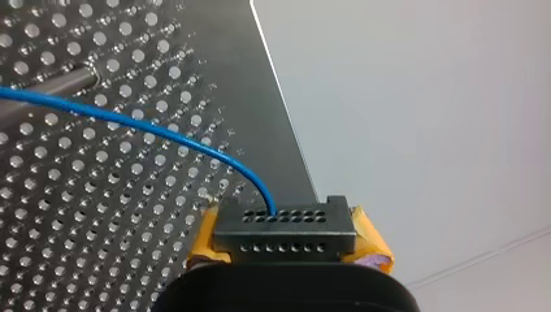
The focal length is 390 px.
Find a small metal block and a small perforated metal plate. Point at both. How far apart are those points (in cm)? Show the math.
Small metal block: at (308, 234), depth ≈ 11.1 cm
Small perforated metal plate: at (105, 187), depth ≈ 32.5 cm
Offset in the image plane ≈ 15.1 cm
Depth offset = 32.5 − 11.1 = 21.4 cm
Distance = √(offset in the image plane² + depth offset²) = √(15.1² + 21.4²) = 26.2 cm
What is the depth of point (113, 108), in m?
0.304
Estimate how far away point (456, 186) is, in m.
1.115
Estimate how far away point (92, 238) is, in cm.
34.0
